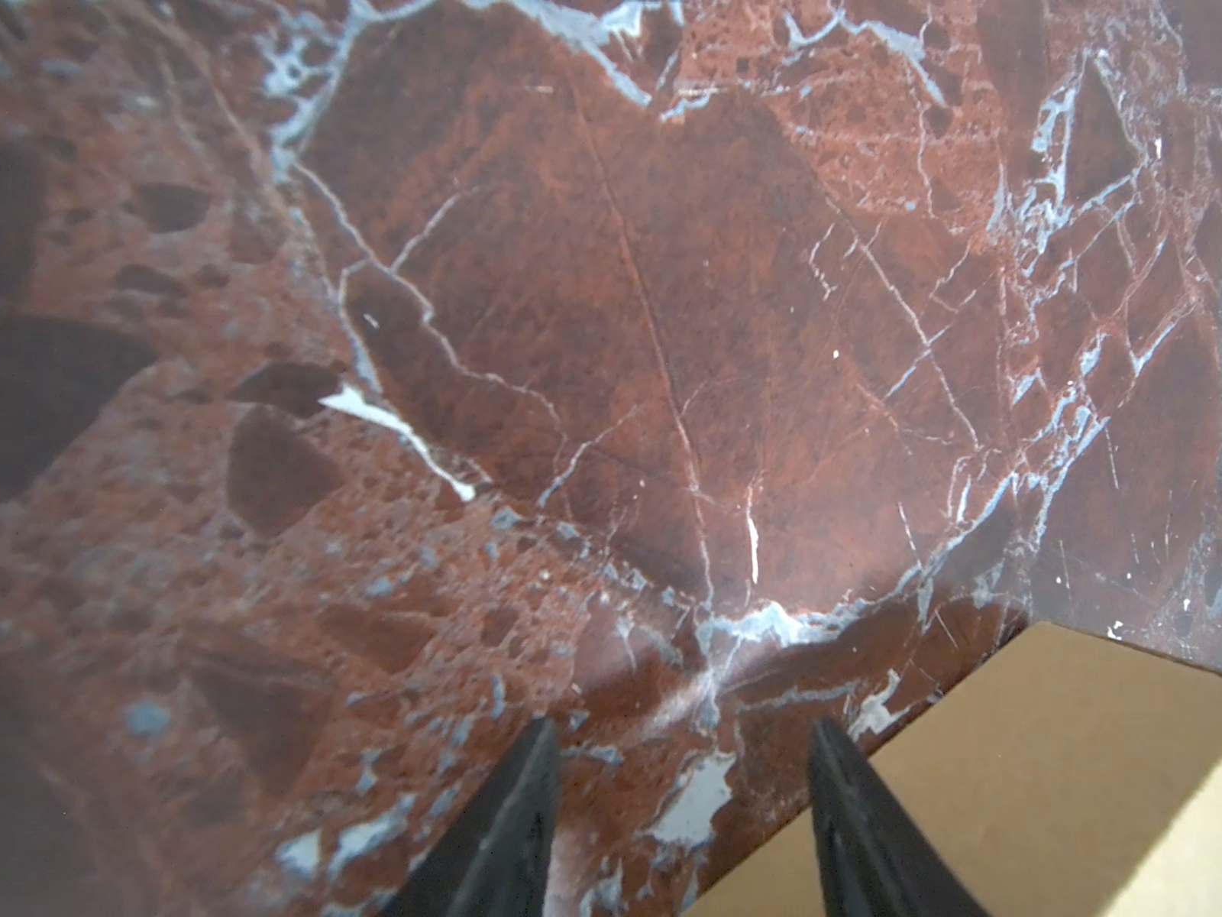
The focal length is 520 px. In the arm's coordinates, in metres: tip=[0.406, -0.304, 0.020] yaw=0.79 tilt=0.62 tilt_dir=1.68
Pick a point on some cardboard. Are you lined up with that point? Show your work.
Cardboard: pixel (1114, 807)
Spot straight below the gripper: (650, 719)
Gap right in the picture ≈ 0.078 m
Gap up in the picture ≈ -0.012 m
Picture right, in the arm's axes = (cos(yaw), sin(yaw)) = (cos(0.79), sin(0.79)) = (0.704, 0.710)
Picture up, in the arm's axes = (-sin(yaw), cos(yaw)) = (-0.710, 0.704)
Move = gap right * picture right + gap up * picture up = 0.078 * (0.704, 0.710) + (-0.012) * (-0.710, 0.704) = (0.063, 0.047) m
New position = tip + move = (0.406, -0.304) + (0.063, 0.047) = (0.469, -0.257) m
Length of the move = sqrt(0.063^2 + 0.047^2) = 0.079 m
Lined up (within 0.02 m)? 0.079 >= 0.02, so no
